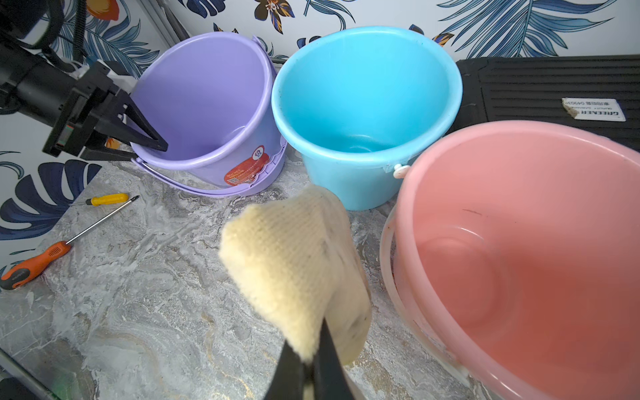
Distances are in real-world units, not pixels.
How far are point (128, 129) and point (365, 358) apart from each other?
1.398 feet

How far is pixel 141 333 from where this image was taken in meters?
0.365

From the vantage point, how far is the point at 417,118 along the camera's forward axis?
0.312 m

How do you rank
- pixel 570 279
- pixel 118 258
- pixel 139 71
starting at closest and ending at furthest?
pixel 570 279 → pixel 118 258 → pixel 139 71

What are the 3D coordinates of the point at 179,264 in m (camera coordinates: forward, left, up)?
(0.422, 0.247, -0.120)

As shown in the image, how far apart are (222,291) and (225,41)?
38.7cm

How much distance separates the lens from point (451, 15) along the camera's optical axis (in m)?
0.417

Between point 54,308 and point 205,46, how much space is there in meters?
0.504

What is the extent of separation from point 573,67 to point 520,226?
0.981 ft

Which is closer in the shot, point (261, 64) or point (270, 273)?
point (270, 273)

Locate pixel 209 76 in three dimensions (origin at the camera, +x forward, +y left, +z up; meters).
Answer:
(0.412, 0.186, 0.206)

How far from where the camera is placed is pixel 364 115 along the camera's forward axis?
38.4 centimetres

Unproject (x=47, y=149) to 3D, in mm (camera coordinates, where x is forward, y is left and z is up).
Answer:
(266, 314, 52)

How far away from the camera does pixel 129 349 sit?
0.352m

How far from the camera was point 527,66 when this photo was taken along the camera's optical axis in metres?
0.381

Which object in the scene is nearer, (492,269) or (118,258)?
(492,269)

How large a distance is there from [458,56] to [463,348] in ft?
1.744

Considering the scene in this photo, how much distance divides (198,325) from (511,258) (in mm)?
474

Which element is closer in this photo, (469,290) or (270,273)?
(270,273)

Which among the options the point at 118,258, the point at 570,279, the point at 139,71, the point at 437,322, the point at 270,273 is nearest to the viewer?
the point at 270,273

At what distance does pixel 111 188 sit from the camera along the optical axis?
52.0 centimetres

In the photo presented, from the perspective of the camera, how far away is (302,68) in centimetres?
31.4

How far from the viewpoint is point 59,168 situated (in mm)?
499
